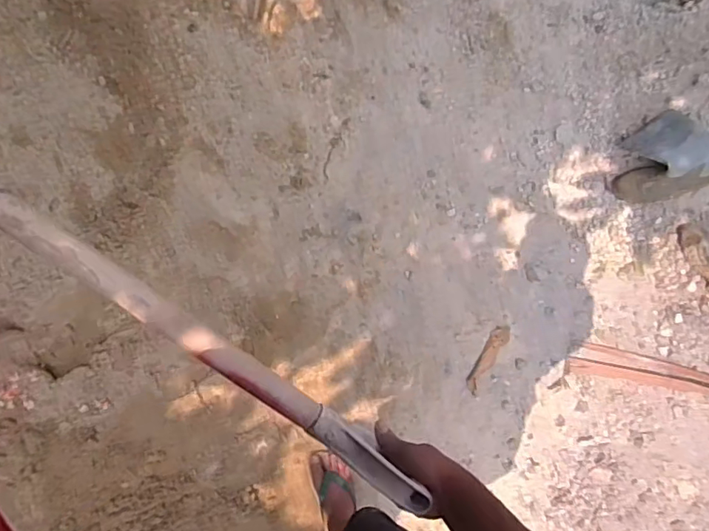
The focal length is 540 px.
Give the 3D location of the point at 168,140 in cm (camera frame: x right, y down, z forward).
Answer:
(-50.6, -33.9, 145.8)

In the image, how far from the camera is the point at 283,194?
154.0cm

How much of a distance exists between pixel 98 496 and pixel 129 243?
0.596 m

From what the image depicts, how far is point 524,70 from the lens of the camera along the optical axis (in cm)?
173.6

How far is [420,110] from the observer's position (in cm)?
167.8

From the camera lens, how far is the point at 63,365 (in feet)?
4.143

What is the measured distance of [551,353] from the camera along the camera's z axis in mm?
1539

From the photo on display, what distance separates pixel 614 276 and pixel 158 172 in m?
1.329

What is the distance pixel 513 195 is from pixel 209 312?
95.0 cm

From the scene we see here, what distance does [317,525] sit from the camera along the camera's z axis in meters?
1.364

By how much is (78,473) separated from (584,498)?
1.292 m

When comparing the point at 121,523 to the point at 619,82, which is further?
the point at 619,82

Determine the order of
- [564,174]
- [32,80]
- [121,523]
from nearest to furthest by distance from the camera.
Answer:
[121,523]
[32,80]
[564,174]

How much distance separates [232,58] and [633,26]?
50.21 inches

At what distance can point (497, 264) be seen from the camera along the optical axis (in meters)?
1.579

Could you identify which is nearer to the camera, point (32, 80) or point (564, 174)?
point (32, 80)

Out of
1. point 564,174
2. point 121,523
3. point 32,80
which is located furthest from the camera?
point 564,174

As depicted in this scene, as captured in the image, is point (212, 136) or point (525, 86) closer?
point (212, 136)

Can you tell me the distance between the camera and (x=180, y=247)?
138.7cm

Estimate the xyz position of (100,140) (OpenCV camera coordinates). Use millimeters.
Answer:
(-688, -340, 1452)

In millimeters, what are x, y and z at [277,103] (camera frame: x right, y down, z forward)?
(-228, -480, 1592)

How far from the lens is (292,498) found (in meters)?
1.371

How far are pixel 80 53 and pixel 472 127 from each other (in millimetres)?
1154
